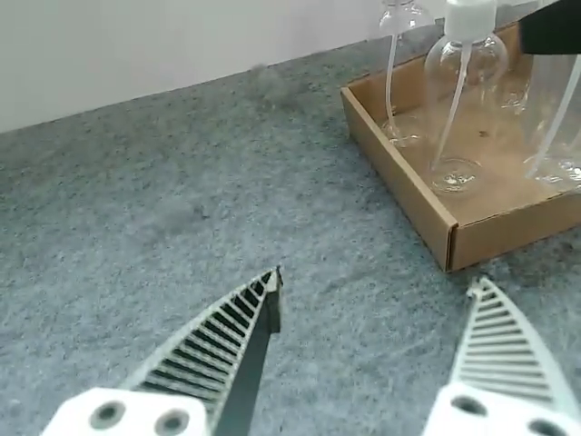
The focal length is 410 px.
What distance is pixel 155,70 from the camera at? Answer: Estimated at 0.433 metres.
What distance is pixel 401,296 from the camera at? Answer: Estimated at 0.225 metres.
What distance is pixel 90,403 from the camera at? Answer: Estimated at 0.076 metres.
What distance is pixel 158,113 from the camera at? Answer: Estimated at 0.417 metres.
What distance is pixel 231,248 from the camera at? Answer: Estimated at 0.276 metres.
